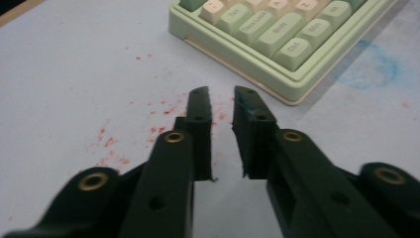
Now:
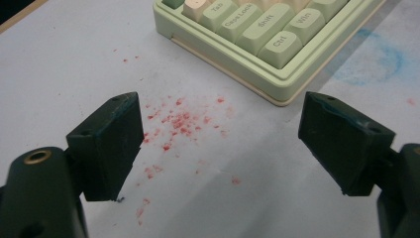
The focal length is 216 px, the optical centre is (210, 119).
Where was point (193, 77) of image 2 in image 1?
[207, 77]
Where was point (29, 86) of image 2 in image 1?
[38, 79]
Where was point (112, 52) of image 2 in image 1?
[124, 49]
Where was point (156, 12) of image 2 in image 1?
[171, 13]
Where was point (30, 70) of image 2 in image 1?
[38, 64]
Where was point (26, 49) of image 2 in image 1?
[32, 42]
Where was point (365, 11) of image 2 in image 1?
[366, 24]
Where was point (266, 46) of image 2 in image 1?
[281, 50]
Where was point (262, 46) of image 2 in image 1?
[277, 50]
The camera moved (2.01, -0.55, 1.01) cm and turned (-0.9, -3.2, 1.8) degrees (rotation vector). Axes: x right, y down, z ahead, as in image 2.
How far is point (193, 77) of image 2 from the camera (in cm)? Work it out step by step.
Match in image 1: (207, 77)
Lens distortion: small
With the camera's turn undone = (207, 77) rotated by (0.9, 3.2, -1.8) degrees = (218, 73)
Parallax in x = 218 - 193 = 25 px
Pixels from centre = 218 - 210 = 8 px
Depth = (focal length · move right - pixels from centre · move ahead) / parallax = (216 · 2.01 - 8 · 1.01) / 25 = (434.16 - 8.08) / 25 = 426.08 / 25 = 17.0 cm
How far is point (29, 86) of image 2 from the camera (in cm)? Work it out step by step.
Match in image 1: (38, 79)
Lens distortion: small
With the camera's turn undone = (38, 79) rotated by (0.9, 3.2, -1.8) degrees = (55, 82)
Parallax in x = 55 - 29 = 26 px
Pixels from centre = 55 - 210 = -155 px
Depth = (focal length · move right - pixels from centre · move ahead) / parallax = (216 · 2.01 - (-155) · 1.01) / 26 = (434.16 - (-156.55)) / 26 = 590.71 / 26 = 22.7 cm
